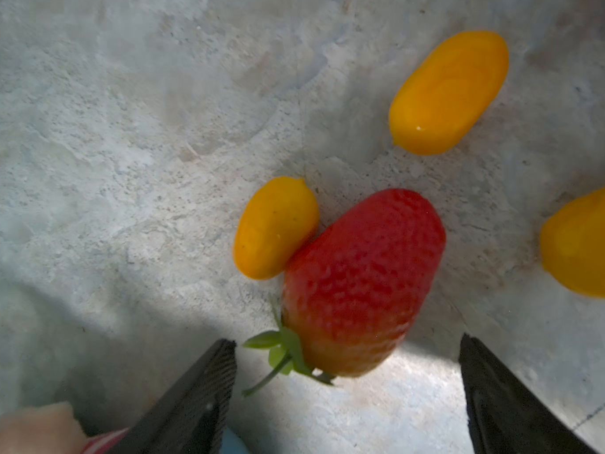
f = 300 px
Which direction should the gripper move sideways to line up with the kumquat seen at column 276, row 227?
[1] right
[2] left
2
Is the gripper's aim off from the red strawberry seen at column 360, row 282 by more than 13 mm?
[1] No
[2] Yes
2
